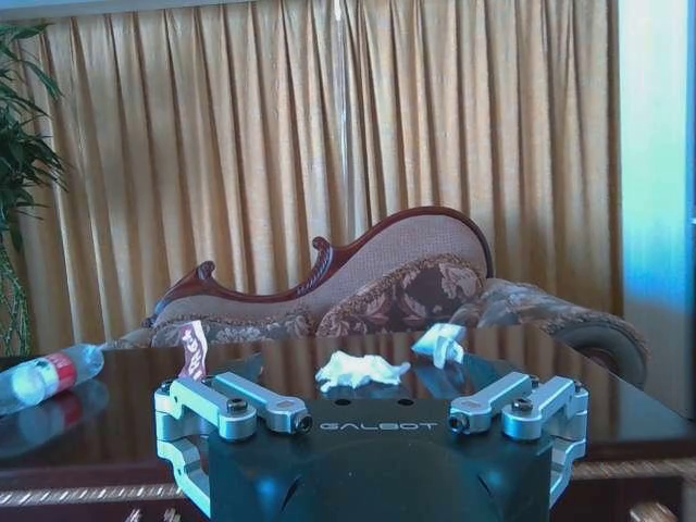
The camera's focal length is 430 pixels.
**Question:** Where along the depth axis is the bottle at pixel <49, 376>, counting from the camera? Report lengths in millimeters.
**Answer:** Depth: 636mm.

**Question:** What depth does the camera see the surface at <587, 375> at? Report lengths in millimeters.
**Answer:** 602mm.

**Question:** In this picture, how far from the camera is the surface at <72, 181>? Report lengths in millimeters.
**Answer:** Somewhere near 2584mm.

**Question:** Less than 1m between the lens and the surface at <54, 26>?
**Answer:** No.

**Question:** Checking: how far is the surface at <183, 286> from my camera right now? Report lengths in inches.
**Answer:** I'd say 82.1in.

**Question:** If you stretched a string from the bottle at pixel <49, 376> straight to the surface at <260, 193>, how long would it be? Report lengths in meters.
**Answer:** I get 2.015m.

